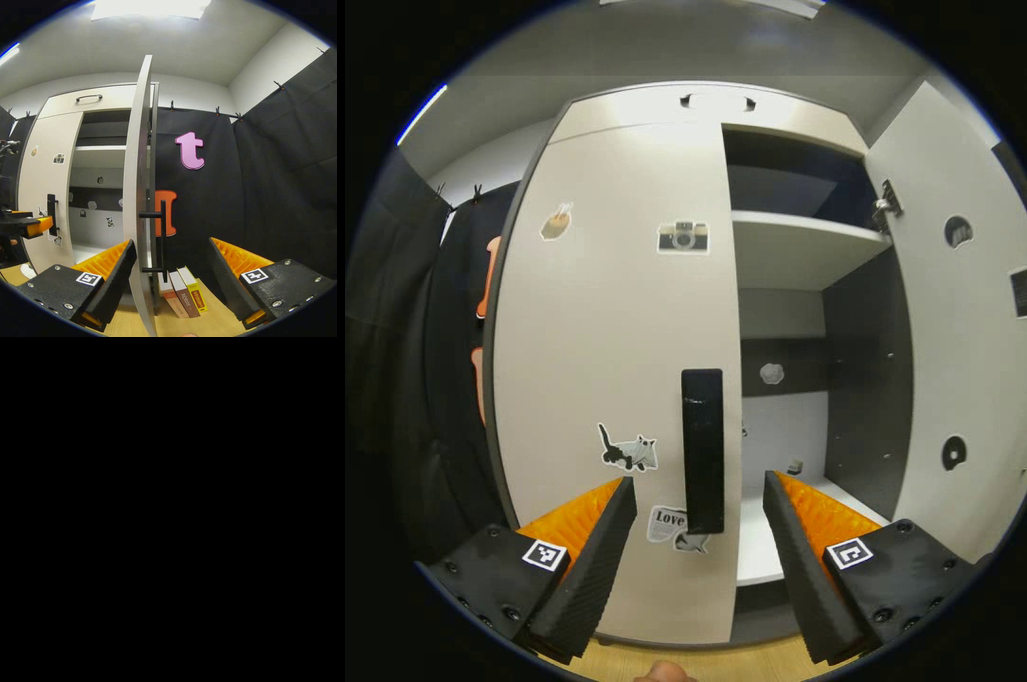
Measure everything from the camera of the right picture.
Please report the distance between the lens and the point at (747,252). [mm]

about 385 millimetres

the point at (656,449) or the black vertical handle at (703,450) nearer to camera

the black vertical handle at (703,450)

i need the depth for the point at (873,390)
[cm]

about 39.4 centimetres

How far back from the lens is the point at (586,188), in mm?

about 282 millimetres

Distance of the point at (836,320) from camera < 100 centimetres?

yes

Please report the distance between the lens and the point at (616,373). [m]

about 0.250 metres

